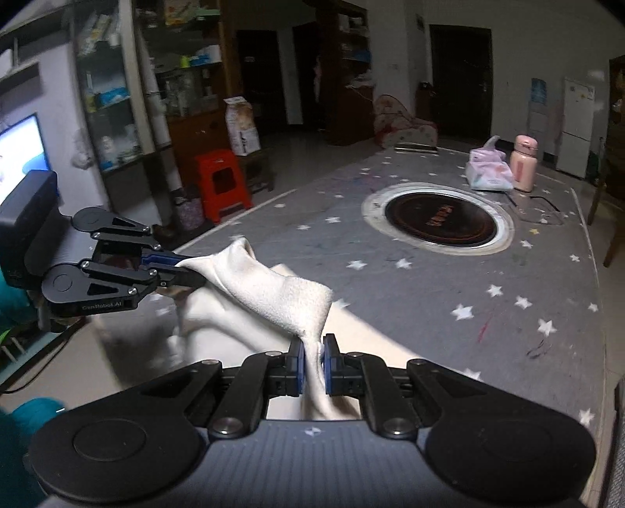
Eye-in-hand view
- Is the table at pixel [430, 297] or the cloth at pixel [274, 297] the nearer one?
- The cloth is nearer the lens.
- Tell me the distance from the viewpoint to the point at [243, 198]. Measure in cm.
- Looks like 219.1cm.
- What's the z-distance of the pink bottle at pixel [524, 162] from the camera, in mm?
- About 579mm from the camera.
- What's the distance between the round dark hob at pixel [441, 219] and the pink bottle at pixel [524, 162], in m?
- 0.359m or so.
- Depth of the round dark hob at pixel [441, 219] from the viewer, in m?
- 0.528m, roughly.
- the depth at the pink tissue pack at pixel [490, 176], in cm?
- Around 59.7cm.
